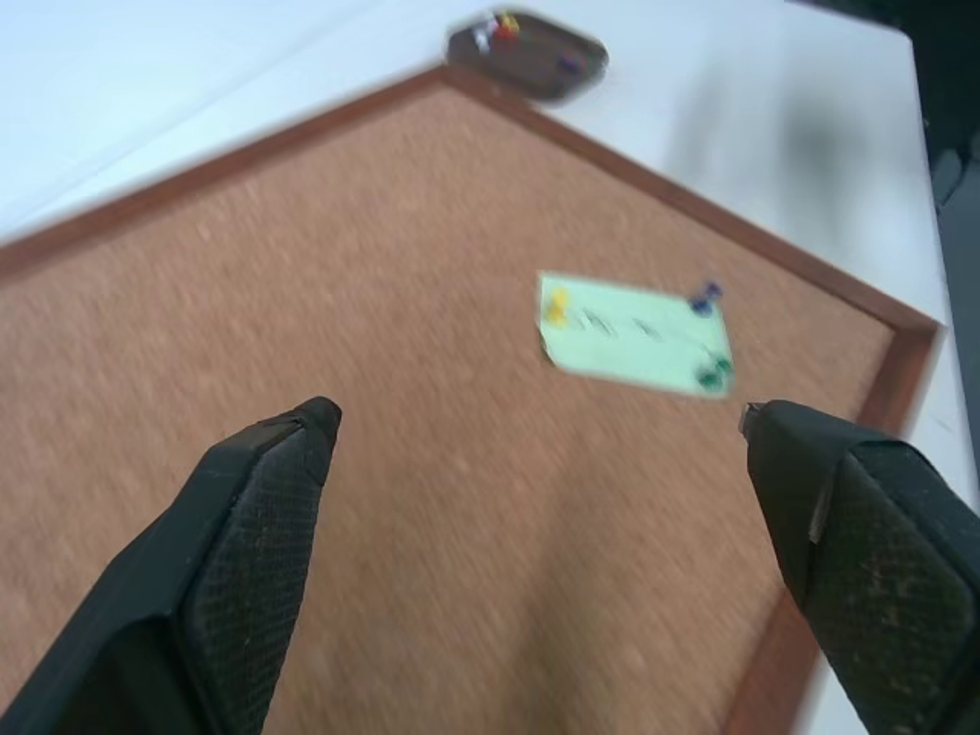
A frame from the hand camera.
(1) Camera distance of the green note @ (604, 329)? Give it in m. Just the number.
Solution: 0.234
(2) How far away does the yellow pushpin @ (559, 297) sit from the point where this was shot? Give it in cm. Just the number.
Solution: 24.1
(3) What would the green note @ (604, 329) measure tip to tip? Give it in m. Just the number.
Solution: 0.076
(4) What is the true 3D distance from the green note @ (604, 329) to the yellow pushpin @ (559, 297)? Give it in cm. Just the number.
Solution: 2.2
